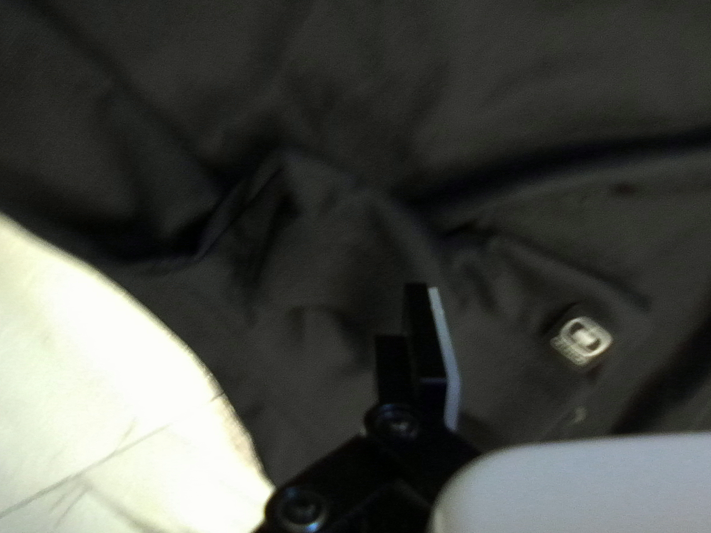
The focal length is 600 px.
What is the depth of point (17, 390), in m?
0.241
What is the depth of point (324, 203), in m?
0.202
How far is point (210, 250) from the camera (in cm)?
20.3
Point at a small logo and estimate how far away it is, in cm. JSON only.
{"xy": [582, 338], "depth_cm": 23.6}
